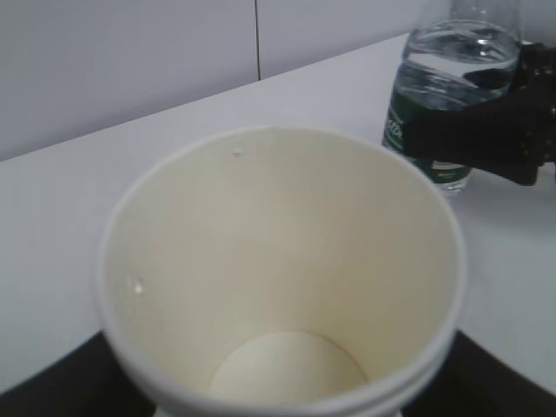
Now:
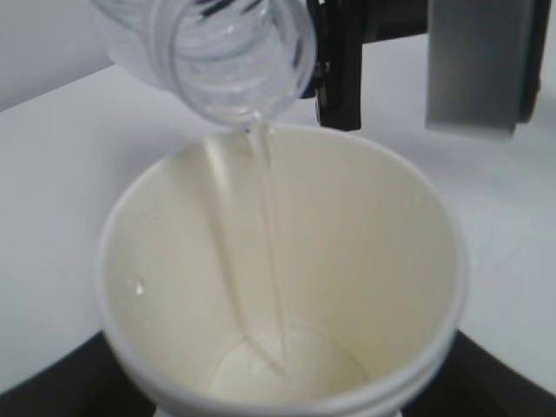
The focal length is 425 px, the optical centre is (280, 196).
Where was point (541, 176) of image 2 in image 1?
out of view
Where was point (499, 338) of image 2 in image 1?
out of view
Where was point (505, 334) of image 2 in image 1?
out of view
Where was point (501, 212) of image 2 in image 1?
out of view
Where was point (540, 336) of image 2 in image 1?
out of view
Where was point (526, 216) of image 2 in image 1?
out of view
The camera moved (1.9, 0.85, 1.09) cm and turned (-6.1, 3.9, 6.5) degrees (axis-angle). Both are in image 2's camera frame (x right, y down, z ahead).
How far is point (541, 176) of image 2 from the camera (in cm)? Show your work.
In image 1: out of view, so can't triangulate
Depth by eye ≈ 28.7 cm
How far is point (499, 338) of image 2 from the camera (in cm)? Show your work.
In image 1: out of view, so can't triangulate
Depth by eye ≈ 20.0 cm
